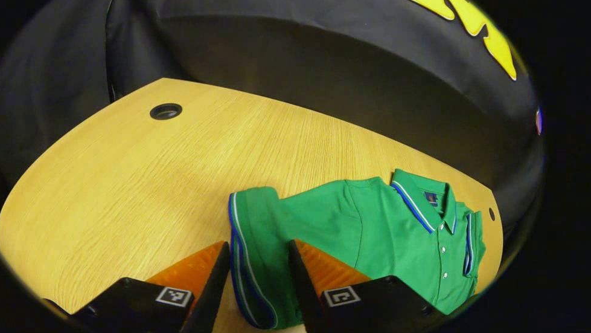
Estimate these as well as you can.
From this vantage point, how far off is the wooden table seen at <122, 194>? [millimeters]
About 122 mm.

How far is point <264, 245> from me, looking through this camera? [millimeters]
Point <264, 245> sits about 134 mm away.

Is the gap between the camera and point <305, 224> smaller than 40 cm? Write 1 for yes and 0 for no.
1

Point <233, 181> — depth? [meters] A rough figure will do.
I'd estimate 0.17 m.

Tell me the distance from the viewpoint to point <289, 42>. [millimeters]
It's about 246 mm away.

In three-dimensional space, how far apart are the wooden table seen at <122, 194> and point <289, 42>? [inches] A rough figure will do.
It comes to 13 in.

